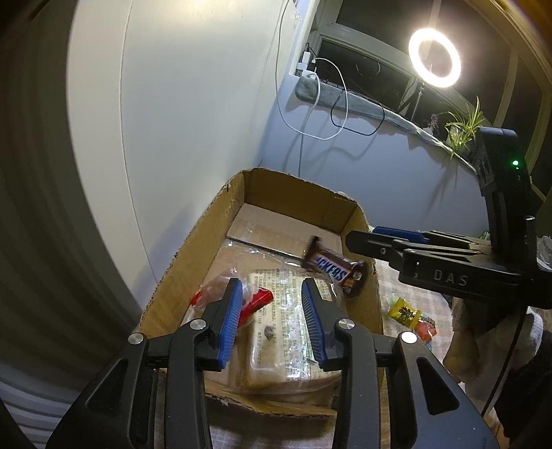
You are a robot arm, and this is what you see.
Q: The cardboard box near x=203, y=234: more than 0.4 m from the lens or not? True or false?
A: False
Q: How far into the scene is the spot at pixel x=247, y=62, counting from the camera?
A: 0.238 m
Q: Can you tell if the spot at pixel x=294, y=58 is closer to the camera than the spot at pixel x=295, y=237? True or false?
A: False
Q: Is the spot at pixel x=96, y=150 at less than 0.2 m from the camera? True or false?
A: True
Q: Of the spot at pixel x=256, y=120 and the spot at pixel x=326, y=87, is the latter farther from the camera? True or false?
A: True
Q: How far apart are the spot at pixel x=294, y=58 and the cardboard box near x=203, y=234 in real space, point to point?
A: 0.667 m
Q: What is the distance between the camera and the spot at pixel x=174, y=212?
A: 0.213 m
